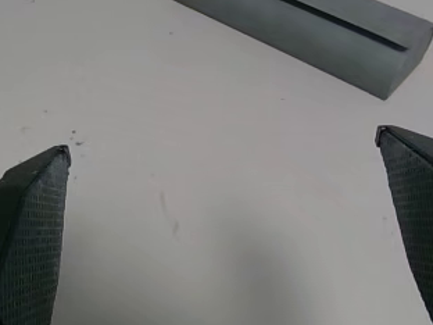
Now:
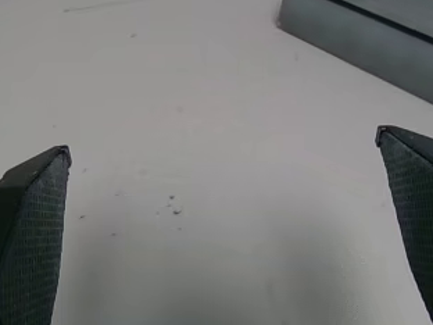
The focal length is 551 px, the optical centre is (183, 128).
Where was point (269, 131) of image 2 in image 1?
[162, 80]
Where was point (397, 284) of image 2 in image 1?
[270, 193]
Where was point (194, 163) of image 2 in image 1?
[95, 105]
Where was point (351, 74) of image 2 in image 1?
[233, 36]
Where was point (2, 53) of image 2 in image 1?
out of view
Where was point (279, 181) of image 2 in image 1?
[171, 118]
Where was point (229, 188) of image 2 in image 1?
[127, 124]
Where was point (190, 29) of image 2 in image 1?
out of view
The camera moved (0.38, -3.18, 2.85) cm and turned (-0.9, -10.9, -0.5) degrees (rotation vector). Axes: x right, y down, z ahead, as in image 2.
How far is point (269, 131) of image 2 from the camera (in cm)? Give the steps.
In image 1: (162, 80)
Lens distortion: small
Without the rotation = (162, 80) rotated by (0.9, 10.9, 0.5) degrees = (268, 71)
Disparity in y = 71 - 131 = -60 px
Pixels from centre = 71 - 128 = -57 px
Depth = (focal length × move down - pixels from centre × move ahead) / disparity = (551 × (-3.18) - (-57) × 2.85) / (-60) = (-1752.18 - (-162.45)) / (-60) = -1589.73 / (-60) = 26.5 cm
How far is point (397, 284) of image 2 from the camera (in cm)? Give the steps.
In image 1: (270, 193)
Lens distortion: small
Without the rotation = (270, 193) rotated by (0.9, 10.9, 0.5) degrees = (381, 189)
Disparity in y = 189 - 284 = -95 px
Pixels from centre = 189 - 128 = 61 px
Depth = (focal length × move down - pixels from centre × move ahead) / disparity = (551 × (-3.18) - 61 × 2.85) / (-95) = (-1752.18 - 173.85) / (-95) = -1926.03 / (-95) = 20.3 cm
